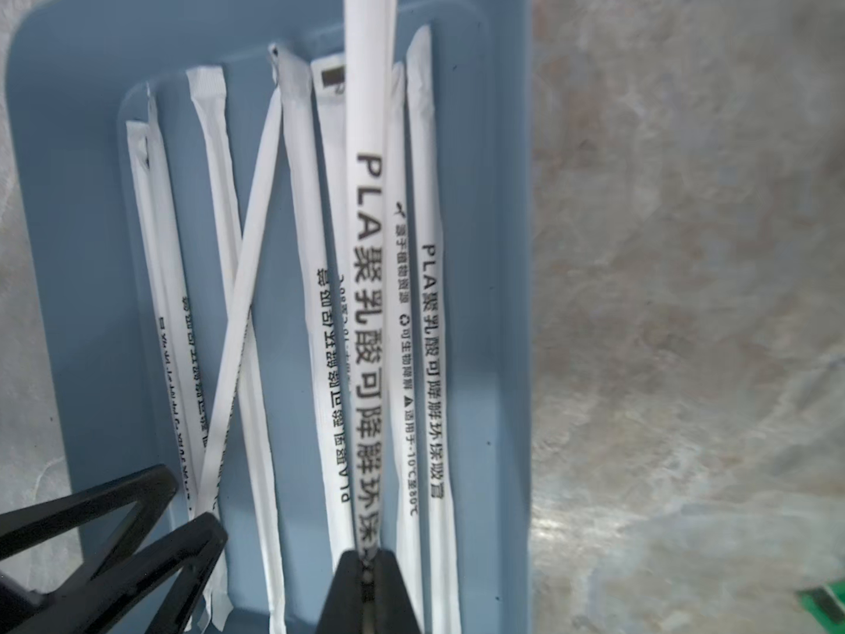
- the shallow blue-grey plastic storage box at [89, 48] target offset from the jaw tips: 0.116 m left, 0.117 m up, 0.120 m forward
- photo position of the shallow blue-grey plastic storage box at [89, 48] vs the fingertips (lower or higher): higher
